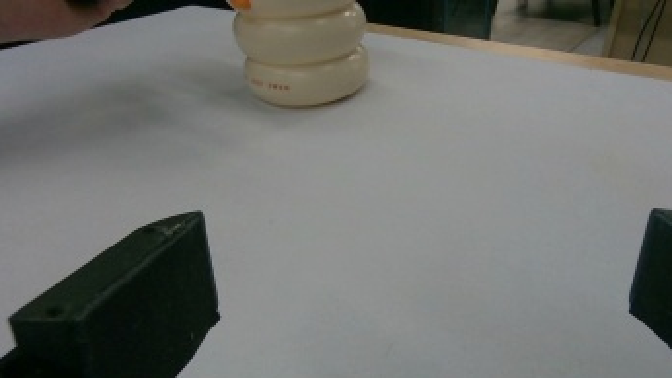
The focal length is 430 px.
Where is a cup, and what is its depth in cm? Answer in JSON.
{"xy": [300, 61], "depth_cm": 30.8}
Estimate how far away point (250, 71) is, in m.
0.33
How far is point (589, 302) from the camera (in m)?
0.17
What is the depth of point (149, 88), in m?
0.38
